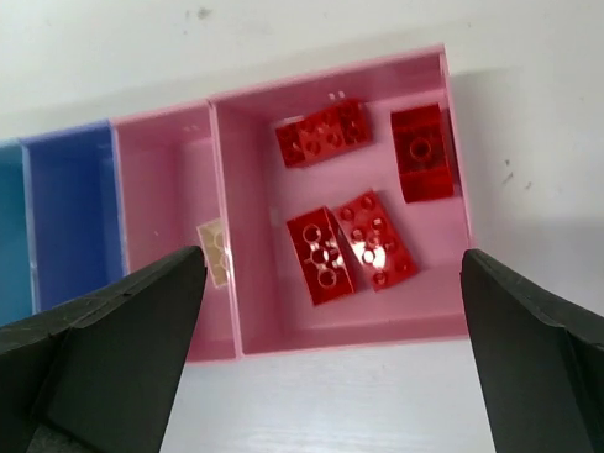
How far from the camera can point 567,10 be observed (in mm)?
306

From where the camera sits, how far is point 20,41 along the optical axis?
17.84 inches

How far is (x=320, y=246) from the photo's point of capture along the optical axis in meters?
0.335

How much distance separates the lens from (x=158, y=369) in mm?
123

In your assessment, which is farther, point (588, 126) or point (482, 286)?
point (588, 126)

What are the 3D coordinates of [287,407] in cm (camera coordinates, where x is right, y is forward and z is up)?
(-1.0, 37.1, -13.5)

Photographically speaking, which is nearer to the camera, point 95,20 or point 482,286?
point 482,286

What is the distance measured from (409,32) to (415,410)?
0.888 feet

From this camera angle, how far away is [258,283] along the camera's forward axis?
336 mm

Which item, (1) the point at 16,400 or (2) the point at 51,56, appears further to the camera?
(2) the point at 51,56

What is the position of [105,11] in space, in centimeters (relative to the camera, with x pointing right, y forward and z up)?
(-16.9, 42.3, 18.6)

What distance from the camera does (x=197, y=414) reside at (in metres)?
0.395

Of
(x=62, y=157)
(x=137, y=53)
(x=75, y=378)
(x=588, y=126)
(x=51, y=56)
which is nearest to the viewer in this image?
(x=75, y=378)

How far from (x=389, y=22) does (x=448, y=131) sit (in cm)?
10.1

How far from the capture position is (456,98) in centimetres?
33.0

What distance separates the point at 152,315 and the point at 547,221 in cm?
27.9

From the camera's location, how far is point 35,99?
0.447 meters

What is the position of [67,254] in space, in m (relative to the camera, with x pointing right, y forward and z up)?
(-0.174, 0.381, -0.021)

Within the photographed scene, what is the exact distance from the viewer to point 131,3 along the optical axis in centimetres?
41.5

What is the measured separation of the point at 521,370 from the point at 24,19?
0.512 m

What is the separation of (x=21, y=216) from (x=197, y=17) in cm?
22.7

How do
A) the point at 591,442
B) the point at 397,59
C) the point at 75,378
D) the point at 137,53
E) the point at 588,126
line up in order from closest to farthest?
the point at 591,442 → the point at 75,378 → the point at 397,59 → the point at 588,126 → the point at 137,53

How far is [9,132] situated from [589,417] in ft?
1.661
